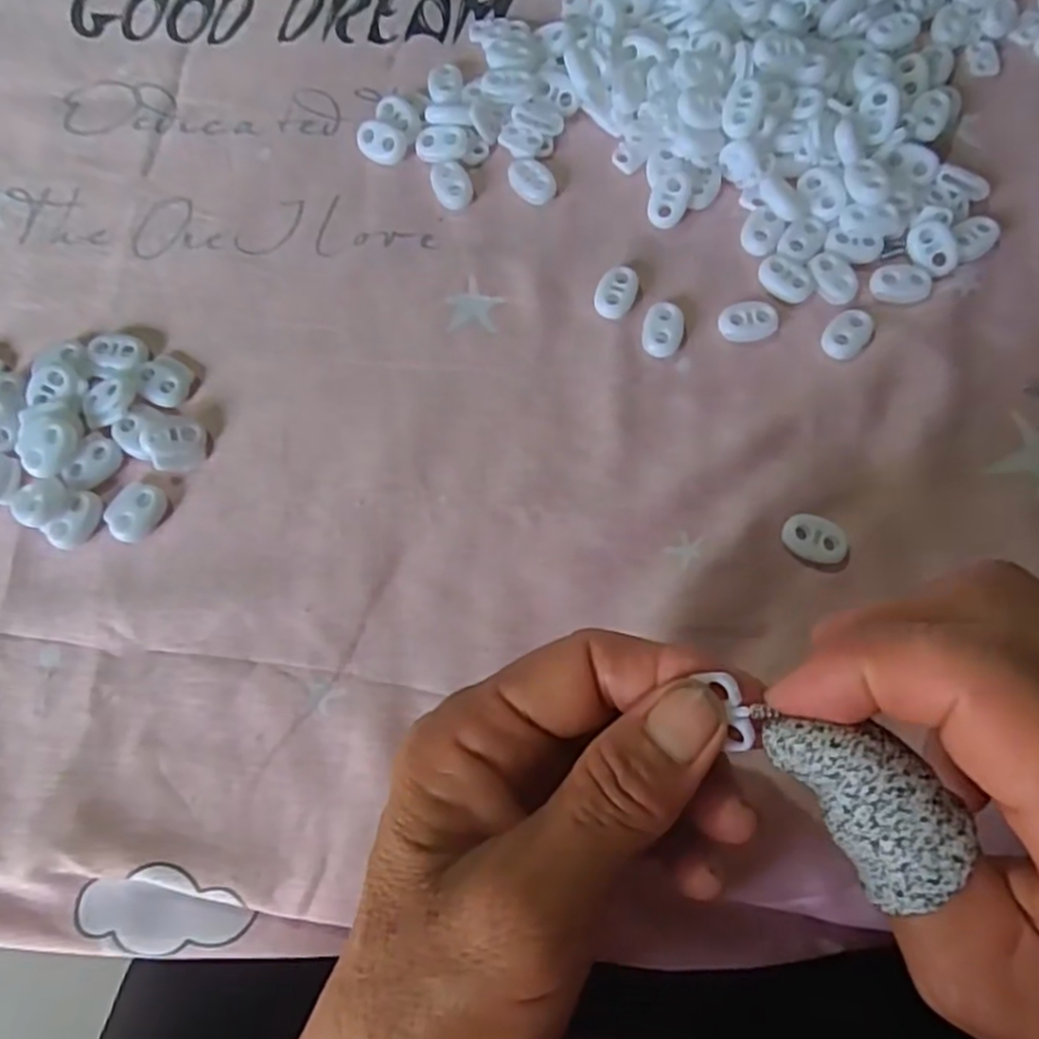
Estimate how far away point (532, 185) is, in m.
0.30
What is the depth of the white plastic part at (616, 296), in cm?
29.3
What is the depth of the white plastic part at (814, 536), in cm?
26.1
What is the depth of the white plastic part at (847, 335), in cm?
28.3
